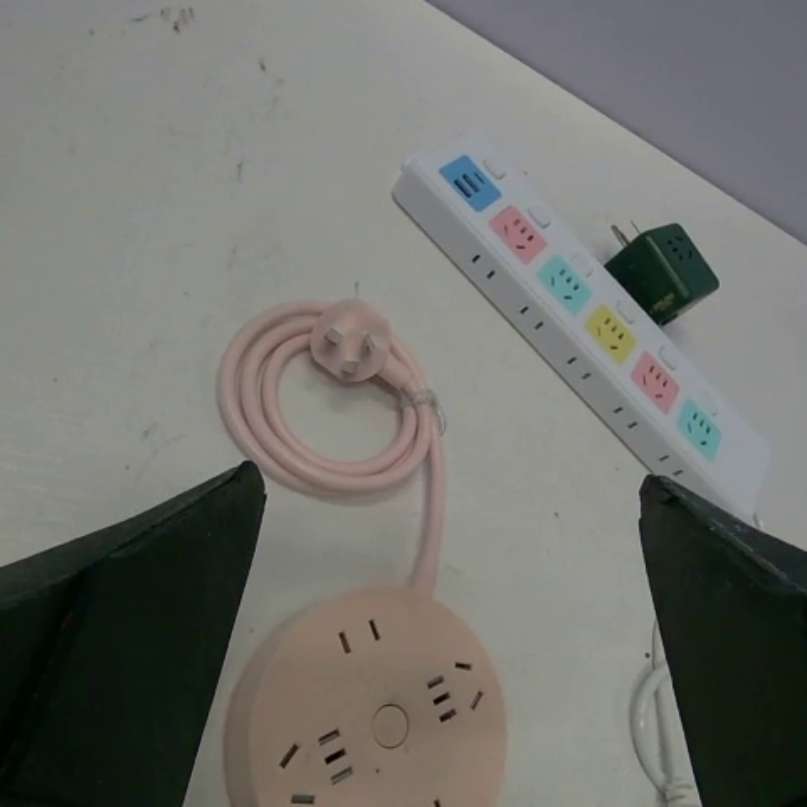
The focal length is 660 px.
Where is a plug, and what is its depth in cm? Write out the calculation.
Pixel: (663, 269)
Edges: (624, 287), (689, 239)
Span in the image = sqrt((689 - 624)^2 + (287 - 239)^2) = 81 px
Actual span: about 5.8 cm
Depth = focal length * actual span / span in the image = 660 * 5.8 / 81 = 47.3 cm
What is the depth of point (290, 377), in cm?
30.3
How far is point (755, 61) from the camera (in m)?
0.57
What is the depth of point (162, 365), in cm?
27.1
